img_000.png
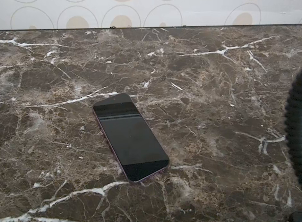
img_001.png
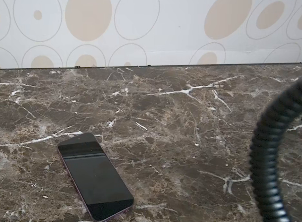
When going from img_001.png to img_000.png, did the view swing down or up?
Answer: Down
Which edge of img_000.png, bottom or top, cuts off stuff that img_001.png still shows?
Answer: Top
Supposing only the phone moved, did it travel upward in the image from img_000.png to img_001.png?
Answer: No
